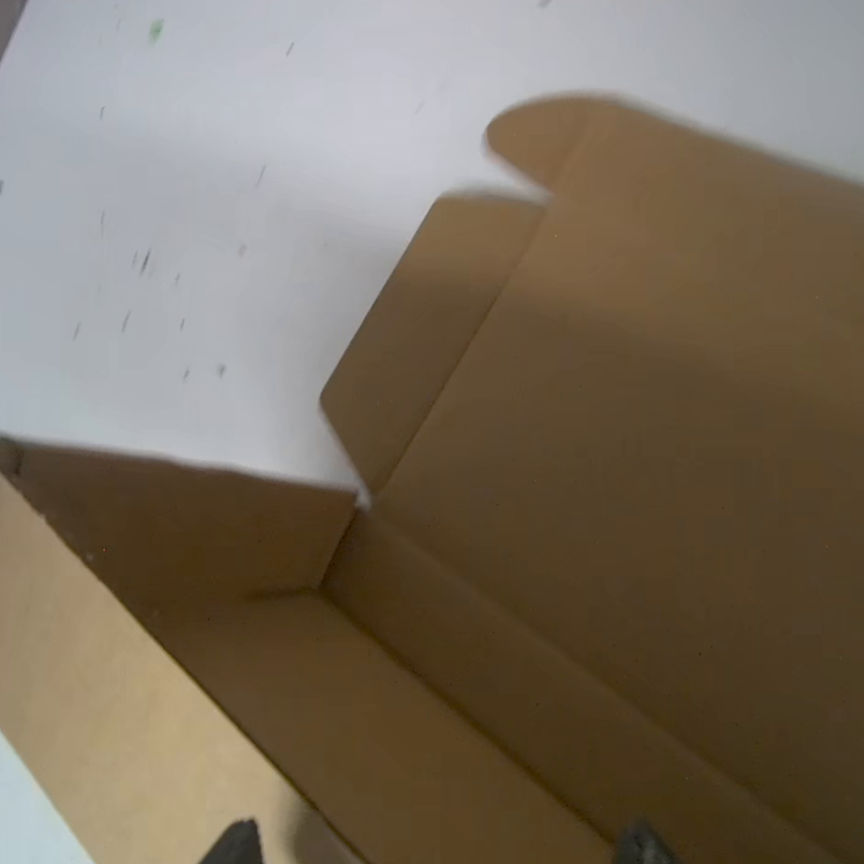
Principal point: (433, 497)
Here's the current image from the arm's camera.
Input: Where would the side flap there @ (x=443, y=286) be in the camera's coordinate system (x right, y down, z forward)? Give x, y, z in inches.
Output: 0.1, -3.9, 12.2
